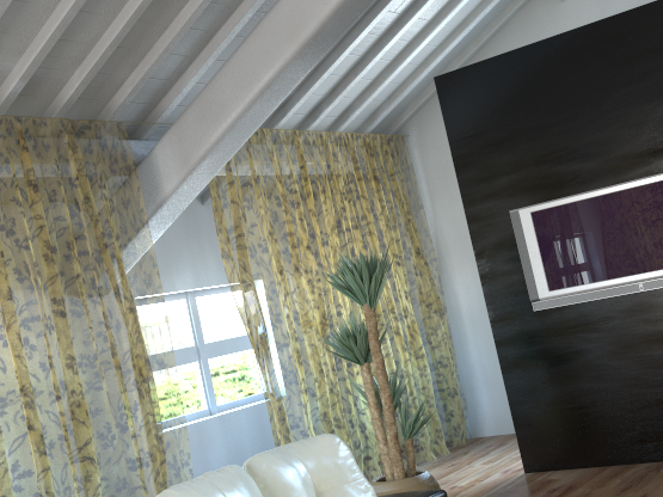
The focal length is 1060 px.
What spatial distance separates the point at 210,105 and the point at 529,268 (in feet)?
7.35

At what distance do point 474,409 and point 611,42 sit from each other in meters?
3.56

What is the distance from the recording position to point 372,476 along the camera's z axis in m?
12.8

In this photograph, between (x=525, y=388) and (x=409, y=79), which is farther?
(x=409, y=79)

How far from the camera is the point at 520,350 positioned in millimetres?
6843

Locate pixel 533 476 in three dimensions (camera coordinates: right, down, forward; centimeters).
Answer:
(124, 140, 674)

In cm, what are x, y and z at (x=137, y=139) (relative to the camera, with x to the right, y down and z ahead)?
(-121, -69, 656)

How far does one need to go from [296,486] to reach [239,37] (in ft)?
11.3

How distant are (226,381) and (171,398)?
2.90 m

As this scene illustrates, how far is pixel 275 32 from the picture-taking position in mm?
5744

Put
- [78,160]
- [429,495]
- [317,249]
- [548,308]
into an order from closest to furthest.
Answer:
[429,495] → [548,308] → [317,249] → [78,160]

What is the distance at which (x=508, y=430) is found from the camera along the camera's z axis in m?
8.74

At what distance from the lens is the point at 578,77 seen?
653cm

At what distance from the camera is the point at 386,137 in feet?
51.3

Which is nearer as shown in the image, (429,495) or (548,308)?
(429,495)

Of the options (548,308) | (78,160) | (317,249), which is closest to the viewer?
(548,308)

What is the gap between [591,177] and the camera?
21.4 ft

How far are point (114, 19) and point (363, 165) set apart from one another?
10.0 metres

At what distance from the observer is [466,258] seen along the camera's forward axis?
8.83m

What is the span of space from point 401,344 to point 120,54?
49.7 ft

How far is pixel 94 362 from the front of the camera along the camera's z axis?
1046 cm

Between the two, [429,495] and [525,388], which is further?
[525,388]

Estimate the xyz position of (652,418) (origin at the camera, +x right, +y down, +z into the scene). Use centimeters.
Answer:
(186, 99, 644)
